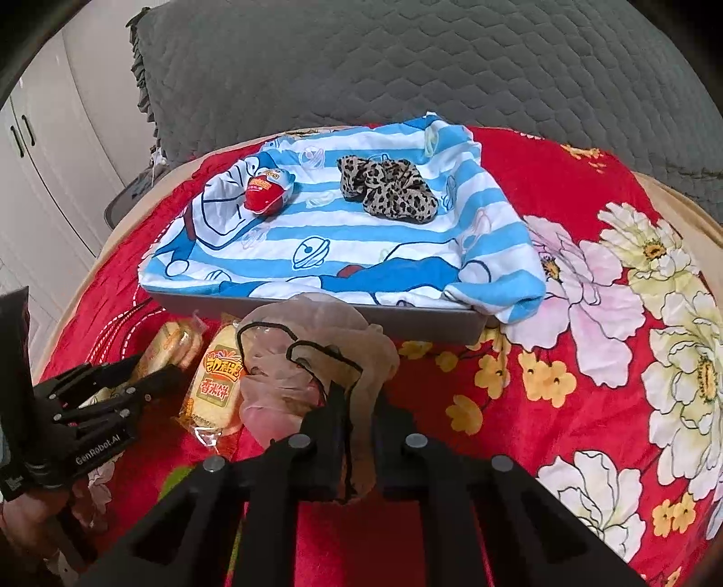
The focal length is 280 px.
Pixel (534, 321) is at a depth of 14.8 centimeters.
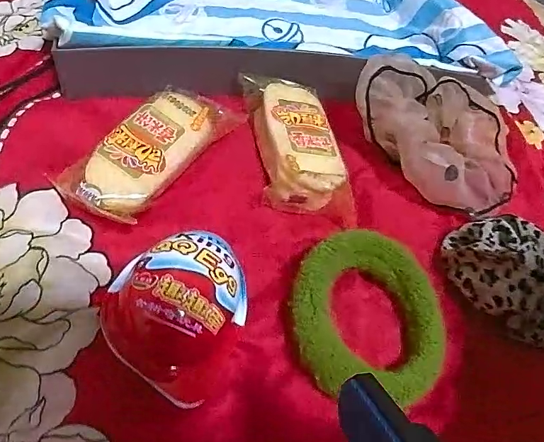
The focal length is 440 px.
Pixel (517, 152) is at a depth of 29.4 centimeters.
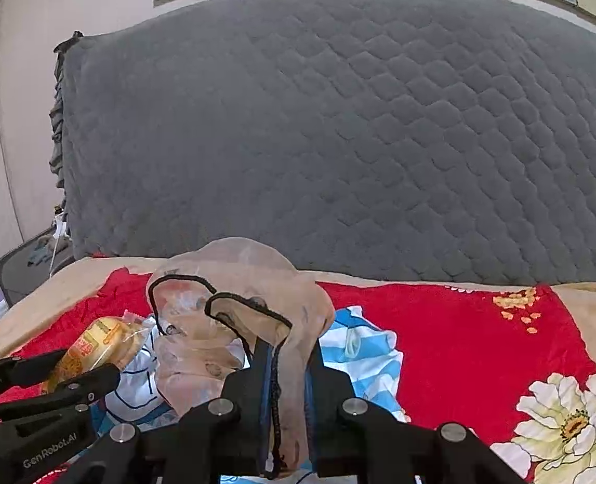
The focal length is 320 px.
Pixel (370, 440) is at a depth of 5.9 centimeters.
